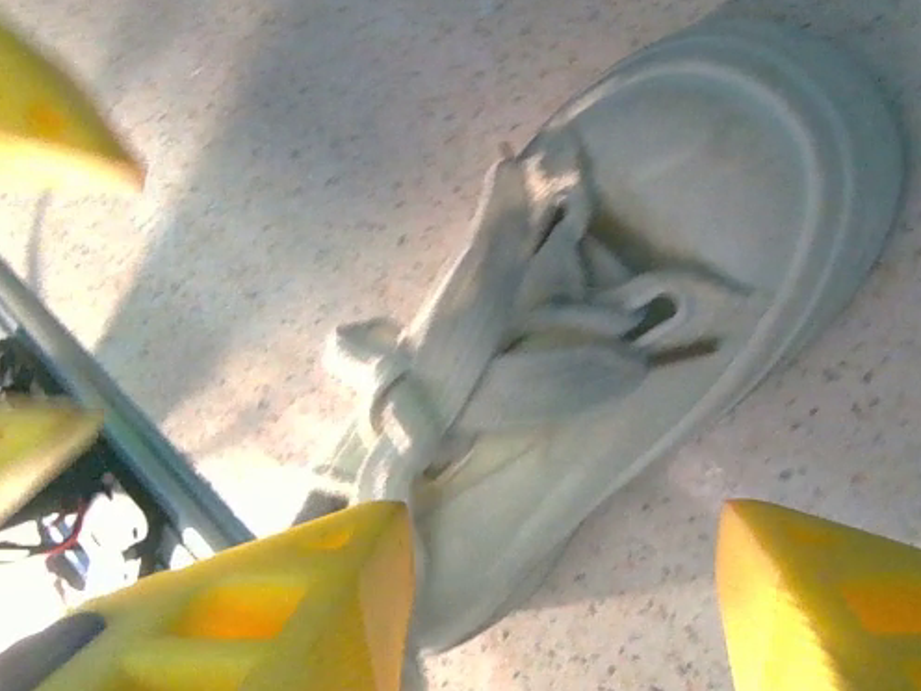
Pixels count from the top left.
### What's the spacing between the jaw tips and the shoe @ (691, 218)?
3.8 inches

